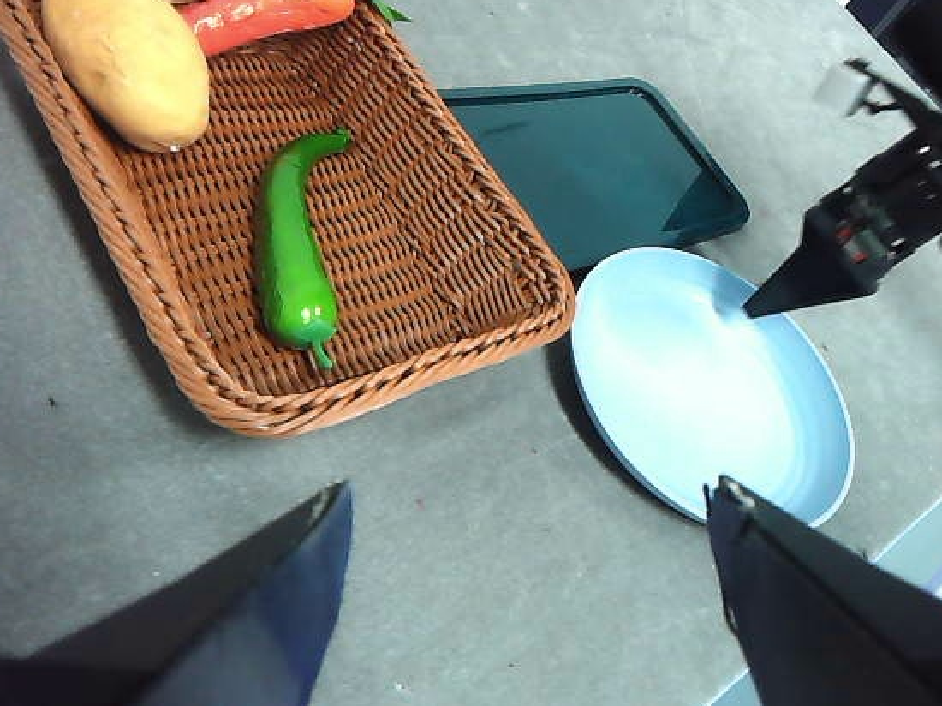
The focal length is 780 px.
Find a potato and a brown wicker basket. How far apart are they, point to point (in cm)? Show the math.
Potato: at (127, 50), depth ~ 34.5 cm
Brown wicker basket: at (446, 276), depth ~ 42.7 cm
Gap in the image plane ~ 16.0 cm
Depth gap = 42.7 - 34.5 = 8.2 cm
Total distance = sqrt(gap in the image plane**2 + depth gap**2) = sqrt(16.0**2 + 8.2**2) = 18.0 cm
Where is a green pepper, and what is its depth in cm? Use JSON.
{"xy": [293, 285], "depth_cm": 34.9}
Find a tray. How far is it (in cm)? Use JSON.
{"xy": [602, 161], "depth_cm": 57.9}
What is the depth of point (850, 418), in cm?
54.4
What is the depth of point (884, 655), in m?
0.080
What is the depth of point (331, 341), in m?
0.376
